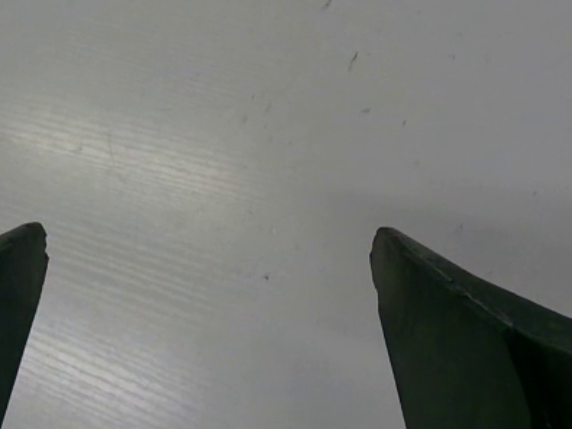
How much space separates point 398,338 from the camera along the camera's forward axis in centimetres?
13.1

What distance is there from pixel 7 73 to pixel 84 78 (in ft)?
0.17

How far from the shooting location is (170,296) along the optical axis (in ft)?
0.96

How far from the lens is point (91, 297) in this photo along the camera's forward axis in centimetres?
29.9

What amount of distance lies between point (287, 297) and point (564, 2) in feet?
0.66

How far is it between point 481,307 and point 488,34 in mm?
235

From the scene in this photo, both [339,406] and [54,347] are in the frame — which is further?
[54,347]

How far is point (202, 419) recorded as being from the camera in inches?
11.18

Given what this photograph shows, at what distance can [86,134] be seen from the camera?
313mm

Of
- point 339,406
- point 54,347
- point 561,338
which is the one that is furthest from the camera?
point 54,347

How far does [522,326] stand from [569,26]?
0.25 m

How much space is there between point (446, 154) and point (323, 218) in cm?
6.8

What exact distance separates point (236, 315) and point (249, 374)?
0.095ft

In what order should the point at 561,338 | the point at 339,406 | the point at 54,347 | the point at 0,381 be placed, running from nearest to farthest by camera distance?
the point at 561,338, the point at 0,381, the point at 339,406, the point at 54,347

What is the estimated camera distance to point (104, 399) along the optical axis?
0.955ft

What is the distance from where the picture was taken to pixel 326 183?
29.2 cm

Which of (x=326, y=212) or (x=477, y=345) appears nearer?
(x=477, y=345)

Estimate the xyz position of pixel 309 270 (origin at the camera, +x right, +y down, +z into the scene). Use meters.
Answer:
(0.011, 0.027, 0.287)

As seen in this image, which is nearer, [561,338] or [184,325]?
[561,338]

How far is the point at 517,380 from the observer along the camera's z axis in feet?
0.26

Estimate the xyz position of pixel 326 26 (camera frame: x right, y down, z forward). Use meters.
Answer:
(0.022, -0.101, 0.304)

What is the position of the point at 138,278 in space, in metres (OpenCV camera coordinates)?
(-0.078, 0.034, 0.298)

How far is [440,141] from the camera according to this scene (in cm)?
28.8
